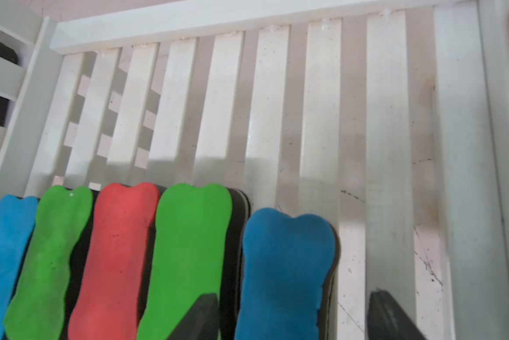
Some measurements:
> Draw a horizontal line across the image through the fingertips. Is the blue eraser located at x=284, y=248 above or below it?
Above
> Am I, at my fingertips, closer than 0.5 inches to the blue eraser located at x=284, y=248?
No
